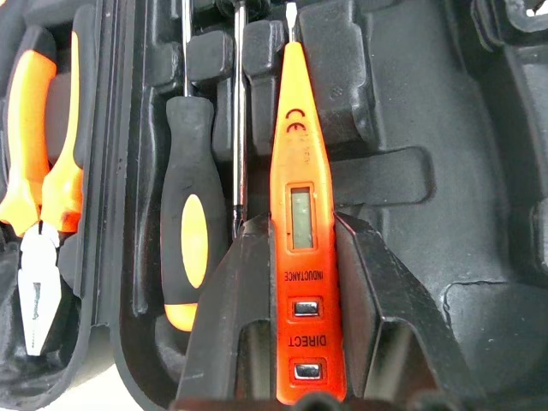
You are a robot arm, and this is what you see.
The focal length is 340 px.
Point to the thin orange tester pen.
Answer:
(296, 170)
